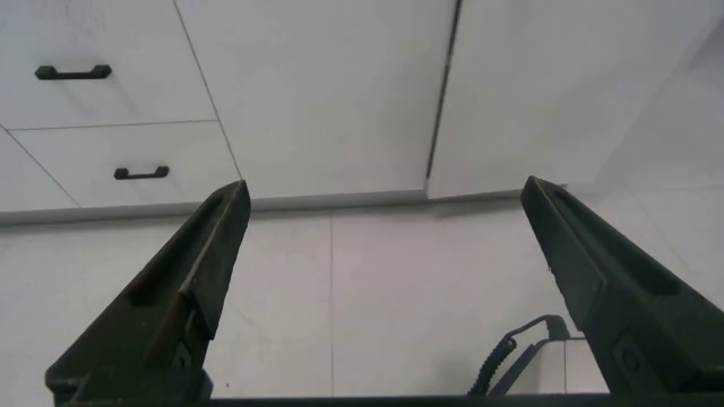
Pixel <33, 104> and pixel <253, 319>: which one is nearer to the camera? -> pixel <33, 104>
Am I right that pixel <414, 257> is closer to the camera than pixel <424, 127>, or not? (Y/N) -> N
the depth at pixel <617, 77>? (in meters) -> 0.553 metres
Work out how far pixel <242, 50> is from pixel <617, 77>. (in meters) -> 0.556 metres
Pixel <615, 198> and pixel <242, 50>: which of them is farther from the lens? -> pixel <615, 198>
